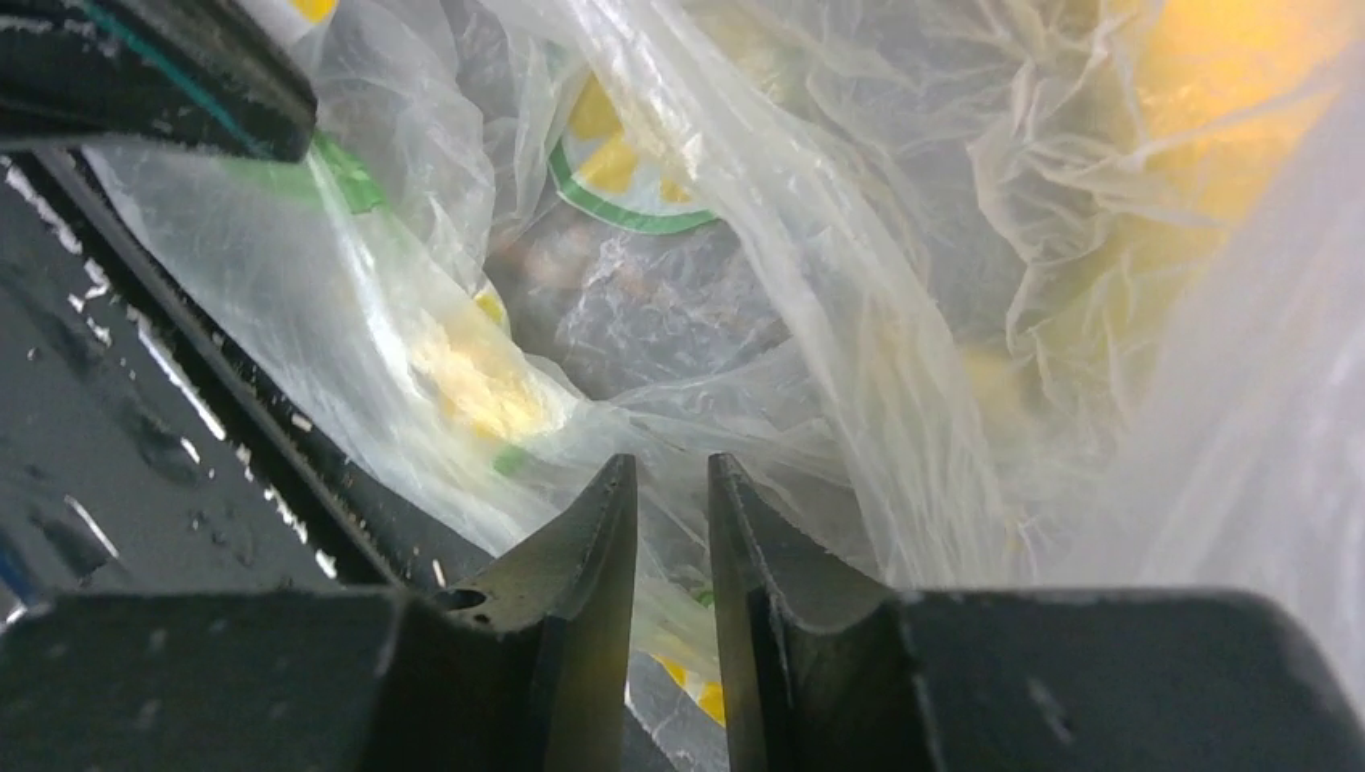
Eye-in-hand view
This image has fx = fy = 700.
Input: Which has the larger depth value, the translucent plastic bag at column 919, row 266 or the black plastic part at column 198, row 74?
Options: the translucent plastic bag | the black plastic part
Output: the translucent plastic bag
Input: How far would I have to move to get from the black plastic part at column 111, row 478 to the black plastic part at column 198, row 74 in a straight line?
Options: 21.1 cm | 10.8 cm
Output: 10.8 cm
